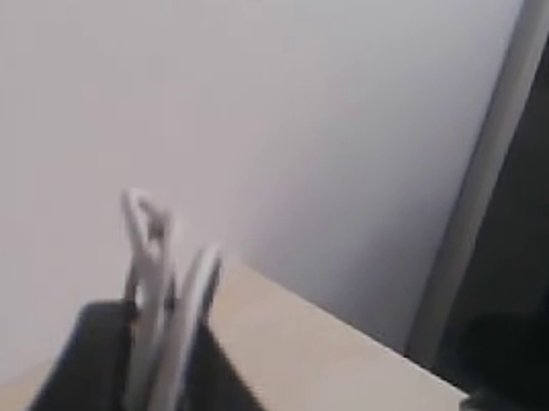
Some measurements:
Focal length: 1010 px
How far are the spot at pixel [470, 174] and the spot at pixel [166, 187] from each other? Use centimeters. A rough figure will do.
about 71 cm

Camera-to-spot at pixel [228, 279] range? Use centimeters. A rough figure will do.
about 96 cm

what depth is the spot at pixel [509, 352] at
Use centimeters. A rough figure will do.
about 234 cm

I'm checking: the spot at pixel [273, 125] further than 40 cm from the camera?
yes

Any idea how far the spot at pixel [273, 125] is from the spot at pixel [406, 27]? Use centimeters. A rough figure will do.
about 23 cm

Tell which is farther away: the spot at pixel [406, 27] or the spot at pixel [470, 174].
the spot at pixel [470, 174]

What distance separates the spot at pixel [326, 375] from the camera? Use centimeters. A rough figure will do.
about 86 cm

